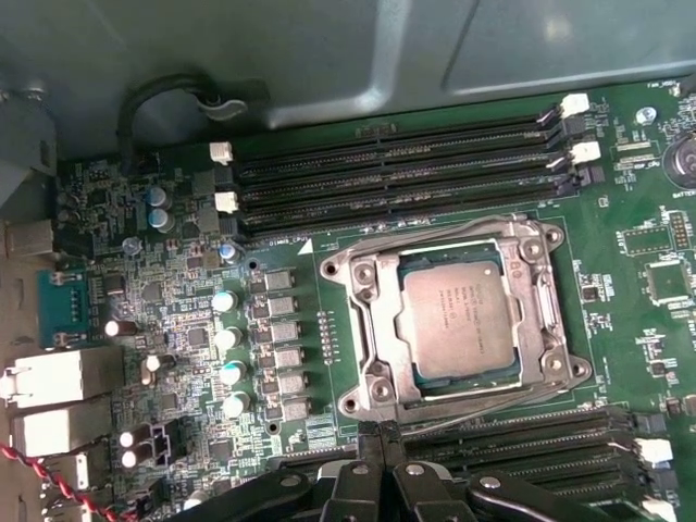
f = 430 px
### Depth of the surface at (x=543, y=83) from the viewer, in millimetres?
182 millimetres

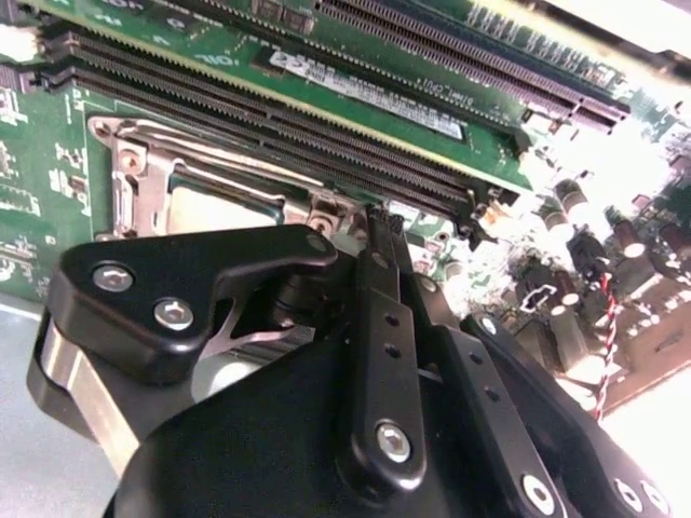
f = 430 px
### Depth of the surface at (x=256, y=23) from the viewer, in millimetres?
116 millimetres

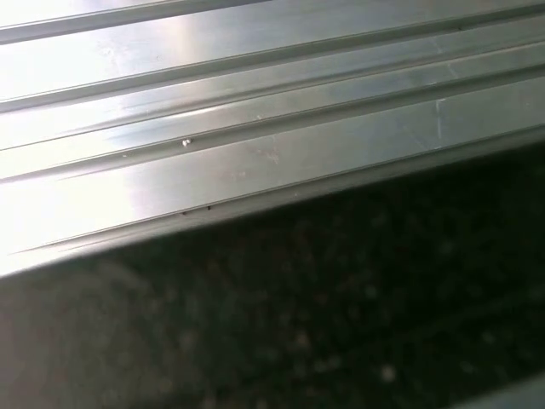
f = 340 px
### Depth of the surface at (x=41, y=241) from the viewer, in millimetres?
179 millimetres

